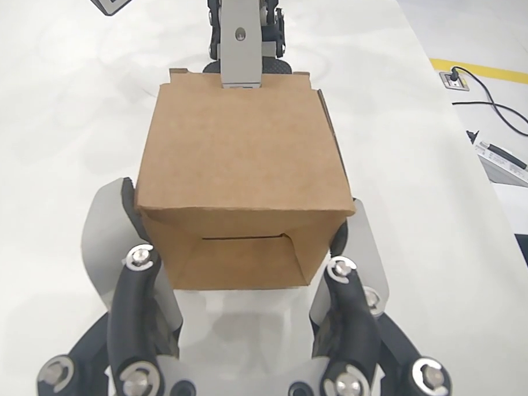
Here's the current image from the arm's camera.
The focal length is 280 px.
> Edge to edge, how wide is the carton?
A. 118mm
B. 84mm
B
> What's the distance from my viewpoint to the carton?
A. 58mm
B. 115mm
B
